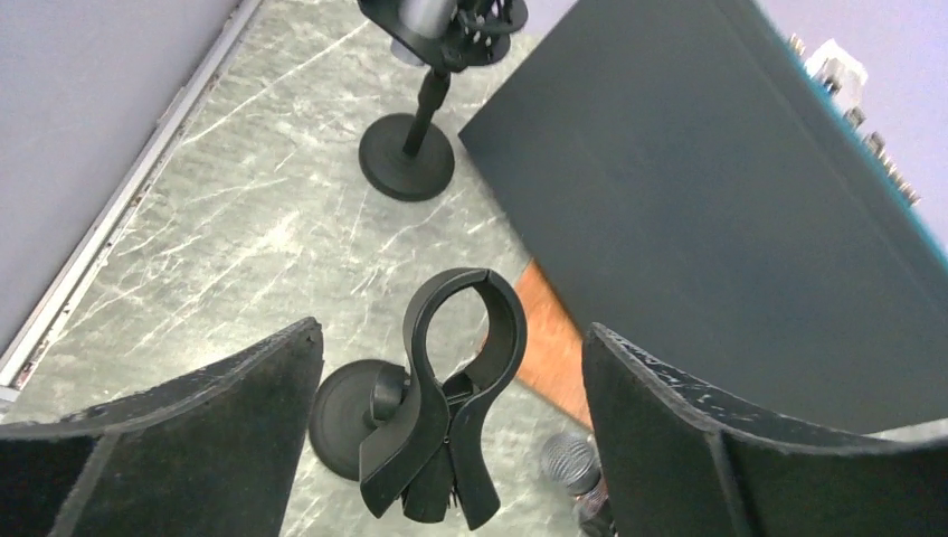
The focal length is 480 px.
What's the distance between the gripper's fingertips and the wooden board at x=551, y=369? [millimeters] about 392 millimeters
